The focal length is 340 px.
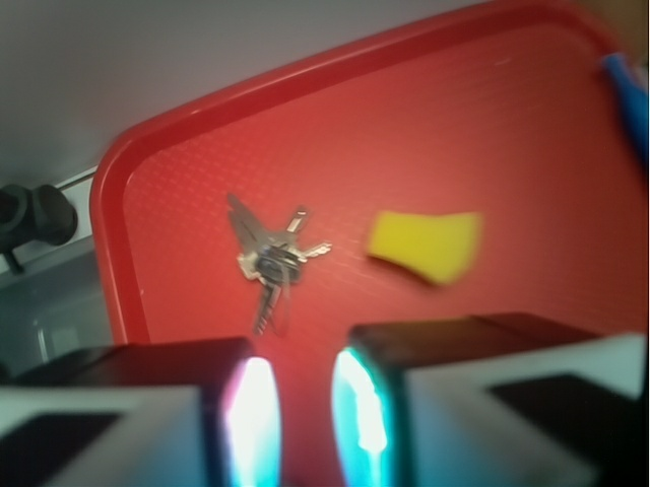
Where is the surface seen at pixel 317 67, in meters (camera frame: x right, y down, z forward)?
(0.006, -0.122, 0.221)

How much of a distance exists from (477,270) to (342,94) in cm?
14.5

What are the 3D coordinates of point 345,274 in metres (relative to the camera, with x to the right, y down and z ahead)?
(0.023, 0.016, 0.206)

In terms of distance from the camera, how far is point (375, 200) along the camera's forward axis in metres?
0.212

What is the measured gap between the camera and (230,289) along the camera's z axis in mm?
213

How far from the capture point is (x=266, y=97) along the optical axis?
0.226 m

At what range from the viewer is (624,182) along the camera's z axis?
195mm

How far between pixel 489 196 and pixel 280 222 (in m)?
0.131

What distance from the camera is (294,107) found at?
0.752 ft

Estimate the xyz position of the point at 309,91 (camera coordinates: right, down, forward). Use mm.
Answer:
(0, -109, 229)

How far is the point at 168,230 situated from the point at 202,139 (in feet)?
0.224

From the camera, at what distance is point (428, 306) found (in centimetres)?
19.7

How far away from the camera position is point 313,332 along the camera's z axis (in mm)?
202

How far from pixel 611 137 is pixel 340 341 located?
0.223 metres

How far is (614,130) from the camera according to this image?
7.92 inches

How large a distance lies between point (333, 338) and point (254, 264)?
0.066m

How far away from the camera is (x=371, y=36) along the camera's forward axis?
221mm

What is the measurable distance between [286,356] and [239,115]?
0.539ft
